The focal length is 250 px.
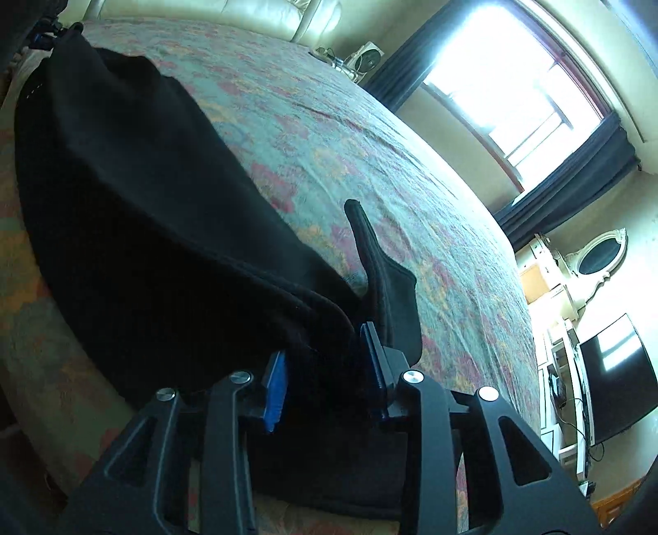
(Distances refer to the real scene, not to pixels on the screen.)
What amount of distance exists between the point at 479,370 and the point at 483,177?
296.5 cm

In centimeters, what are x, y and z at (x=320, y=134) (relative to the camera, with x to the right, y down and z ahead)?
(-1.5, -24.1, 42.1)

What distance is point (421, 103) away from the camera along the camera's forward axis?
2367mm

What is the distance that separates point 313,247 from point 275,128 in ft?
0.740

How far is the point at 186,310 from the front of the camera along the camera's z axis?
120 mm

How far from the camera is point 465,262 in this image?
492mm

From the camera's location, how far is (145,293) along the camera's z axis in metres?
0.110

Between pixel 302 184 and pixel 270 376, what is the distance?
0.821 feet

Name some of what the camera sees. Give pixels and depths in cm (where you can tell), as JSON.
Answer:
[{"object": "pants", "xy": [144, 226]}, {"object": "bedspread", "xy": [370, 164], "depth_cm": 47.2}]

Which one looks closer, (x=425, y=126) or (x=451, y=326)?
(x=451, y=326)

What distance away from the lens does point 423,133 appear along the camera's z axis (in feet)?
8.331

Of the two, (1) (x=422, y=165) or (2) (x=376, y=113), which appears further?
(2) (x=376, y=113)

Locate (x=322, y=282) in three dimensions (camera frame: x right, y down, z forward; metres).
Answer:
(-0.005, 0.012, 0.183)

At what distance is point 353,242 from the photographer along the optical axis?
283 mm

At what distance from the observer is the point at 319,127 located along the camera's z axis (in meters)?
0.441

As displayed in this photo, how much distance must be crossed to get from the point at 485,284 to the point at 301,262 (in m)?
0.492

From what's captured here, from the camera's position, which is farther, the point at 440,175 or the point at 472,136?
the point at 472,136

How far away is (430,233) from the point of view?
450mm
